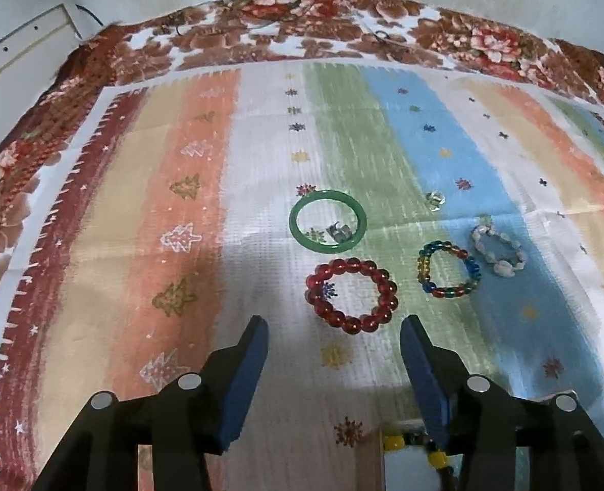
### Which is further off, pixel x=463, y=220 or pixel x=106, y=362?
Pixel x=463, y=220

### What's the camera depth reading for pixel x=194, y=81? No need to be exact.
51 centimeters

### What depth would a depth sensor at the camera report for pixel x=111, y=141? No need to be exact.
41 centimeters

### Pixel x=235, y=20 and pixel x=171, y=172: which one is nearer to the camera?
Pixel x=171, y=172

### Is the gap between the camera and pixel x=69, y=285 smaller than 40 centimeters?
Yep

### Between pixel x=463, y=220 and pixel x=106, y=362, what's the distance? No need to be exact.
38 centimeters

